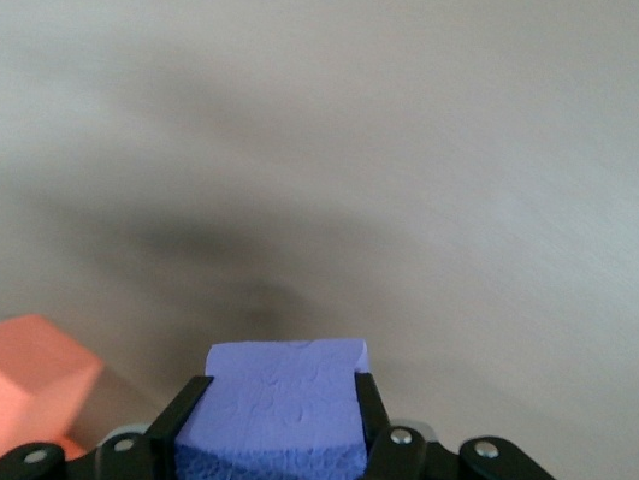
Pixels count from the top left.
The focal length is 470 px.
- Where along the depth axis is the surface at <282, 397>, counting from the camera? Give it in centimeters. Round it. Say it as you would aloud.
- Fourteen centimetres
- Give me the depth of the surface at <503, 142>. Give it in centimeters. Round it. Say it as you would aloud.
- Twenty-five centimetres
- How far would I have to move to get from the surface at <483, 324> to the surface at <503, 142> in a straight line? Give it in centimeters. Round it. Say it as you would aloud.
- Ten centimetres
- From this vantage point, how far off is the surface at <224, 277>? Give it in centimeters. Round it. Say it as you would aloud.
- Twenty-nine centimetres
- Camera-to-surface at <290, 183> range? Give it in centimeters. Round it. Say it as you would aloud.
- Twenty-eight centimetres
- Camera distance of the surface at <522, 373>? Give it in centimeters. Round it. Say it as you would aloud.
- Twenty-six centimetres
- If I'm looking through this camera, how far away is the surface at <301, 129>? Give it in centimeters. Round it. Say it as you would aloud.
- Twenty-eight centimetres
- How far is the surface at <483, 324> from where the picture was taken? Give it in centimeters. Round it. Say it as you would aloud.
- Twenty-six centimetres
